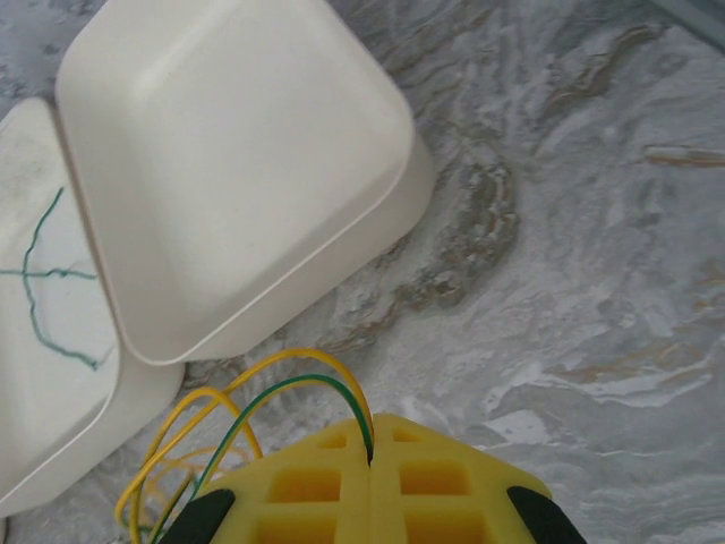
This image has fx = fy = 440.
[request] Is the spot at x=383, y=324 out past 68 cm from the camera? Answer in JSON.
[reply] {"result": false}
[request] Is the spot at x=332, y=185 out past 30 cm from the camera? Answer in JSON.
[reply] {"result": true}
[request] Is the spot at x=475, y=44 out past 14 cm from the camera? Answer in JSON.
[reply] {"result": true}
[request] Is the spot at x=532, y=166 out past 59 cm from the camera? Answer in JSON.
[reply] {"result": false}
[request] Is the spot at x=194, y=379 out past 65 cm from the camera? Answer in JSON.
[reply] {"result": false}
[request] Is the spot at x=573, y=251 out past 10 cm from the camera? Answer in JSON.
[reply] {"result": true}
